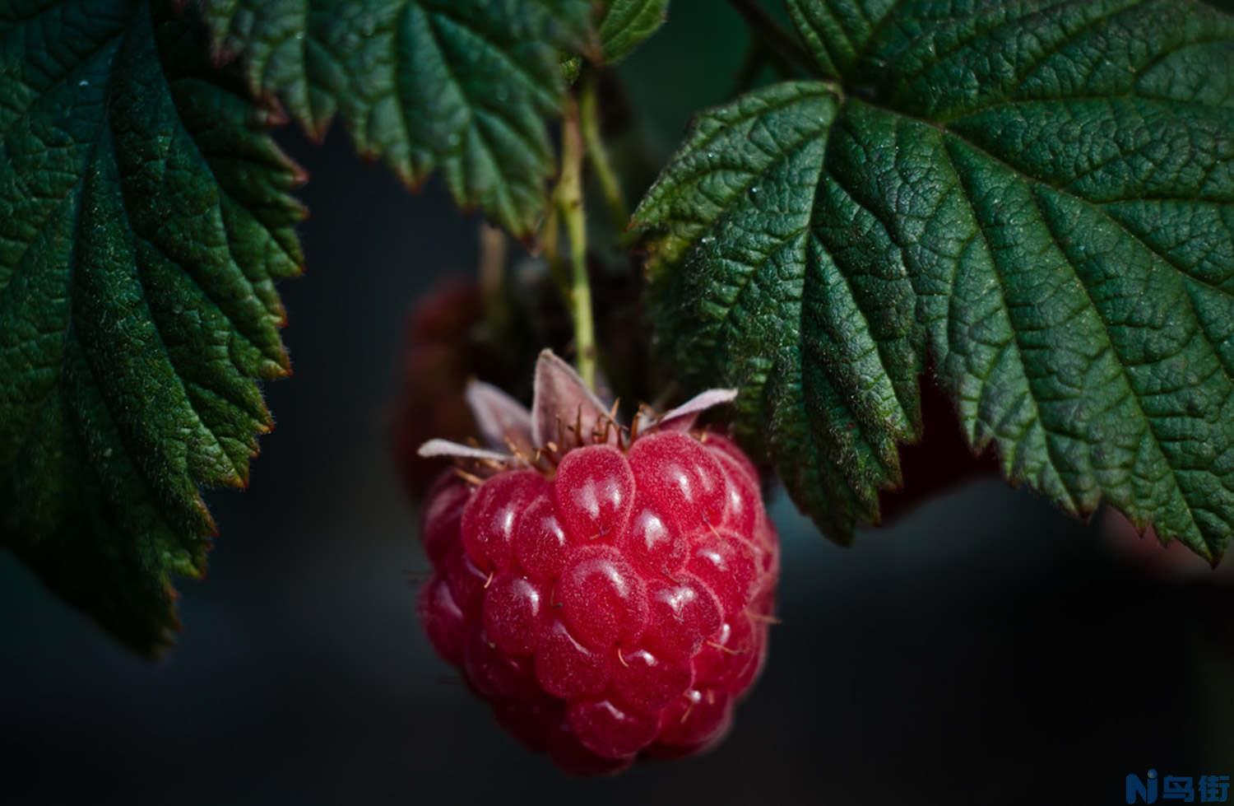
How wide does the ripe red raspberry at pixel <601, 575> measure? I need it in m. 0.019 m
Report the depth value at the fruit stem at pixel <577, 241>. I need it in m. 0.100 m
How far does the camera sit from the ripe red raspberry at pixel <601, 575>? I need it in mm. 88 mm
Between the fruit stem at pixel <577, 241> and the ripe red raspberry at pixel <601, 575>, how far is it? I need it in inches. 0.9 in
